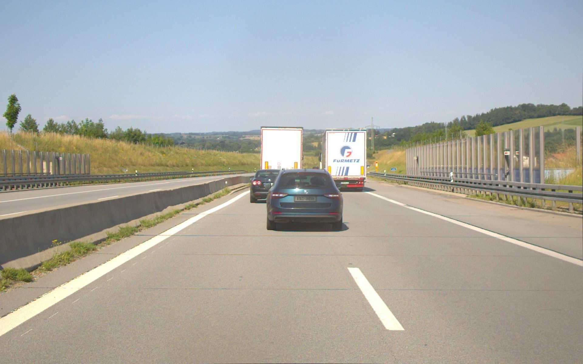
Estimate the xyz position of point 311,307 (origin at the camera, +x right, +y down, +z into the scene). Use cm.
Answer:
(24, 139, 1124)

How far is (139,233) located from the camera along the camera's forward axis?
22284 mm

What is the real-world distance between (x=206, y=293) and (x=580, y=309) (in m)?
4.25

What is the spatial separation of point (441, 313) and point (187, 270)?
5.22 meters

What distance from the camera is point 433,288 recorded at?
42.4 feet

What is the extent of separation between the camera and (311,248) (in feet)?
62.6

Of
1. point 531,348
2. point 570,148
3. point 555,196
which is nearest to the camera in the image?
point 531,348

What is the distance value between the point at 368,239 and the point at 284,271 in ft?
21.5

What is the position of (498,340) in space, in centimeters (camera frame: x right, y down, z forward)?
(183, 142, 914)

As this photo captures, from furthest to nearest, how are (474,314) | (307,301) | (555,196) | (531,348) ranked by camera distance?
(555,196)
(307,301)
(474,314)
(531,348)

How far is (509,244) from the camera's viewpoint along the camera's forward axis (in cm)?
2034

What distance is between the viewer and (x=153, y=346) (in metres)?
8.80

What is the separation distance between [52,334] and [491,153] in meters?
51.5

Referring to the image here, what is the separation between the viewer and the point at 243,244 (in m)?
19.9

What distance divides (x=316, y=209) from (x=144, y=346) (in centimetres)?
1378

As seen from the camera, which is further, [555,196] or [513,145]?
[513,145]

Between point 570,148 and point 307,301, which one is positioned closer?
point 307,301

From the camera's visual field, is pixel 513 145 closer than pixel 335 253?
No

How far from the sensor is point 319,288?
12.9m

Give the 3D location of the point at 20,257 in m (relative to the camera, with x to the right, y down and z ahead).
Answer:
(-3.65, 1.07, 14.11)

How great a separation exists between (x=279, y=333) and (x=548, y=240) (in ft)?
43.1

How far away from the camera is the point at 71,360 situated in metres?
8.06

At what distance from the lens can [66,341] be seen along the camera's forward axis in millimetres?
8946
